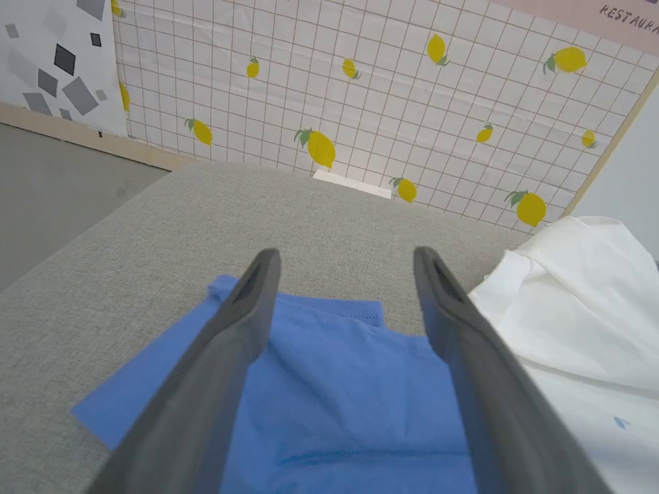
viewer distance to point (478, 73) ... 29 in
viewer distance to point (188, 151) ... 39 in
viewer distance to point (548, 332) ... 10 in
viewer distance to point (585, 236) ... 11 in
